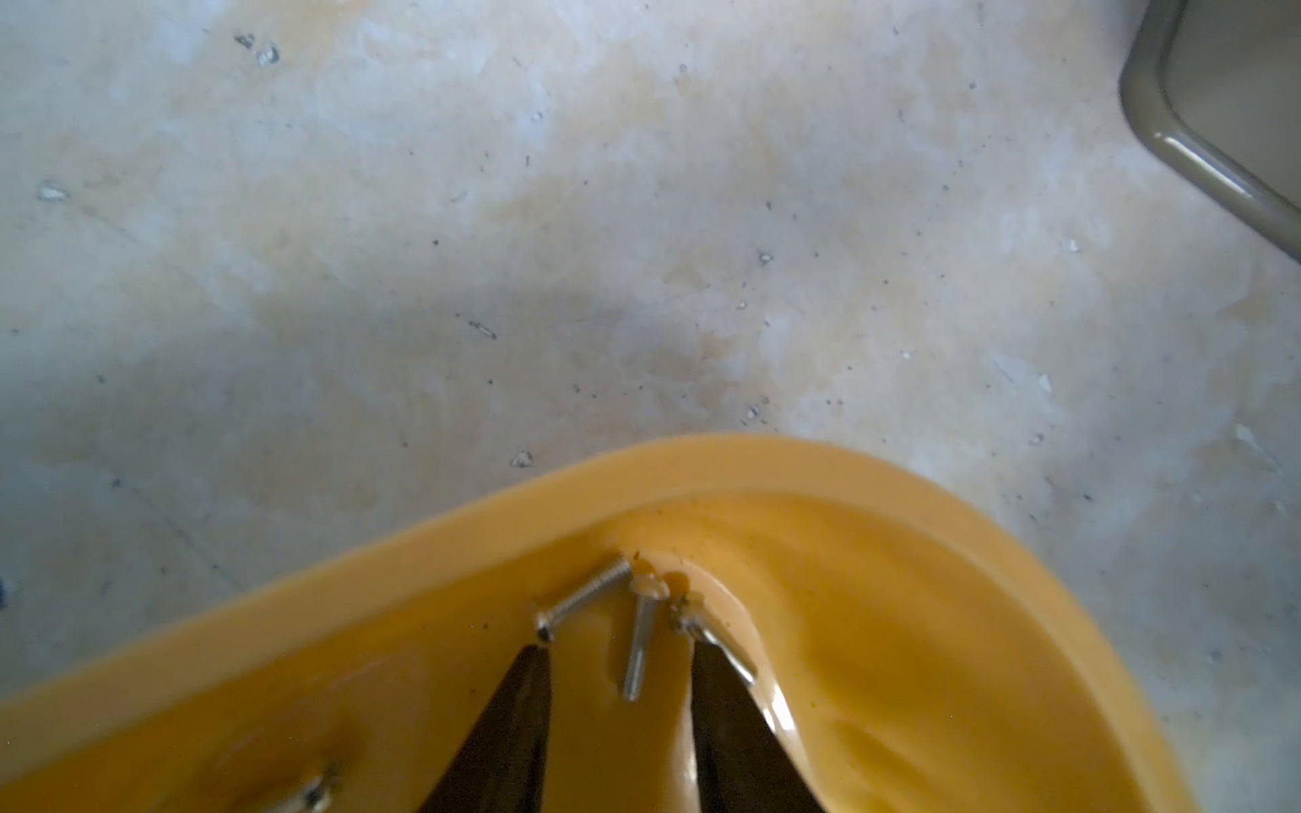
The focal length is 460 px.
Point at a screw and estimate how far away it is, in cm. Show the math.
Pixel: (616, 571)
Edges: (537, 633), (626, 559)
Apparent span = √((626 − 537)² + (633 − 559)²) = 116 px
Actual span ≈ 2.3 cm
Distance from the camera = focal length × actual span ÷ apparent span = 460 × 2.3 ÷ 116 = 9.1 cm
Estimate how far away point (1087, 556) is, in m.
0.12
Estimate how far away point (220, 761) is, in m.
0.09
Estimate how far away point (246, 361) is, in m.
0.10
